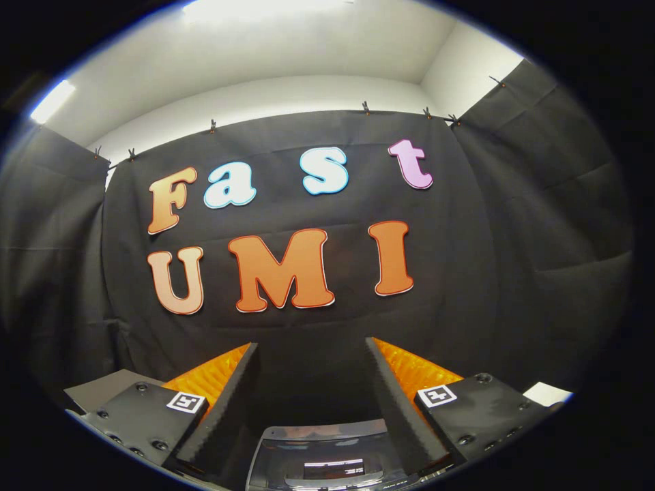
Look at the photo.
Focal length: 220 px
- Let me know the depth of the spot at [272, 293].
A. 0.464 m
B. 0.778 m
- B
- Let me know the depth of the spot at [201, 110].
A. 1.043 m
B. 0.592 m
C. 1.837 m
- A
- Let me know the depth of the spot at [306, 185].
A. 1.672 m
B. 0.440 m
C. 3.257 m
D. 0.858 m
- D
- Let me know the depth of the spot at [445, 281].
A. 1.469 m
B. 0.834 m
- B
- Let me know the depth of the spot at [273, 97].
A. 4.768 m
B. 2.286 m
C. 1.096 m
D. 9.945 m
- C
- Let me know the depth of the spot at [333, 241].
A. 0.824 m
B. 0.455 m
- A
